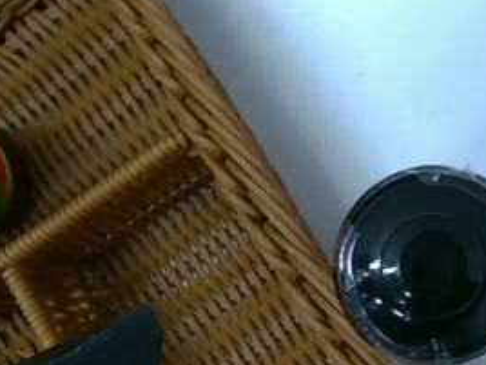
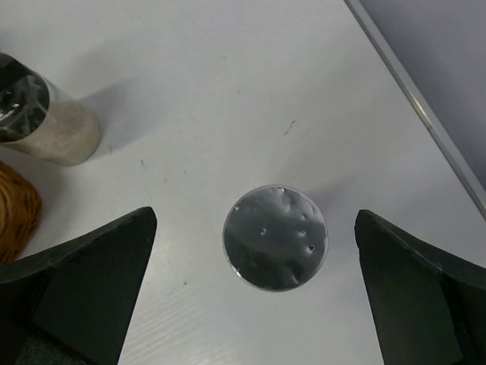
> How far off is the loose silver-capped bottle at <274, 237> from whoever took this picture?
about 7.3 inches
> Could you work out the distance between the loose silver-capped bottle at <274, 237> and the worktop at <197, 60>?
about 9.7 inches
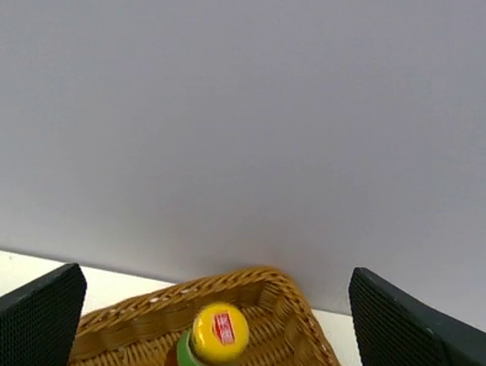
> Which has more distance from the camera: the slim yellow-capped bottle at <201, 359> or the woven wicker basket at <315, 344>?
the woven wicker basket
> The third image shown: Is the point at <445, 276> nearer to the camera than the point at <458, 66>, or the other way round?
the point at <458, 66>
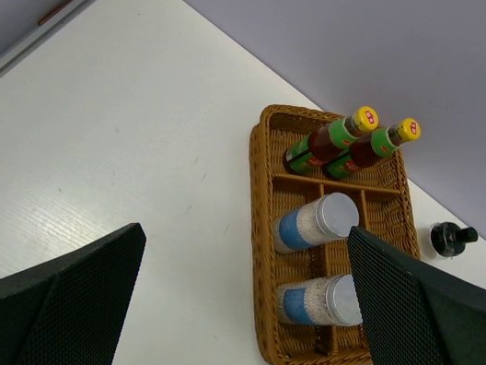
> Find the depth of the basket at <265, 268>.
about 19.5 inches
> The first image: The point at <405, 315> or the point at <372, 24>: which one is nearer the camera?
the point at <405, 315>
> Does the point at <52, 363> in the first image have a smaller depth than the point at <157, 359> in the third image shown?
yes
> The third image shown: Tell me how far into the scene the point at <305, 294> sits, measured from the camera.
about 19.6 inches
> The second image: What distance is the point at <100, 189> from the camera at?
about 13.8 inches
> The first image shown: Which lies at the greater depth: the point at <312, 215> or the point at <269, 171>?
the point at <312, 215>
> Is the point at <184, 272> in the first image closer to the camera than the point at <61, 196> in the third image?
yes
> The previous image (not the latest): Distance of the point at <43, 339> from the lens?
about 4.6 inches
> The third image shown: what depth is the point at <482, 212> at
about 14.5 inches
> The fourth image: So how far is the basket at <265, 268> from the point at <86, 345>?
about 15.9 inches
